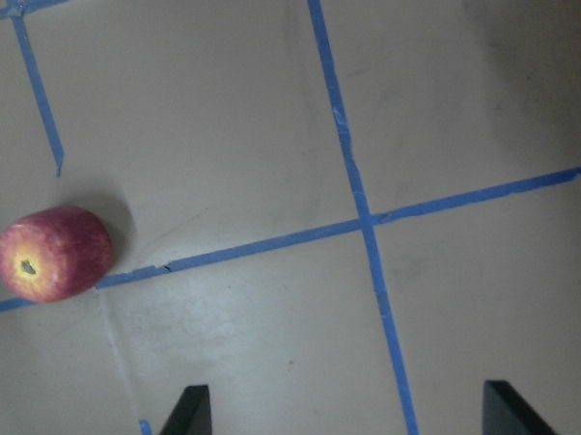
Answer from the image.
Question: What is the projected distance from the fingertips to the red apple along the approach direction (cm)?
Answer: 17.6 cm

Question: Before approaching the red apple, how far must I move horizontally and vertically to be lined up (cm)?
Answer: left by 20.1 cm / up by 2.4 cm

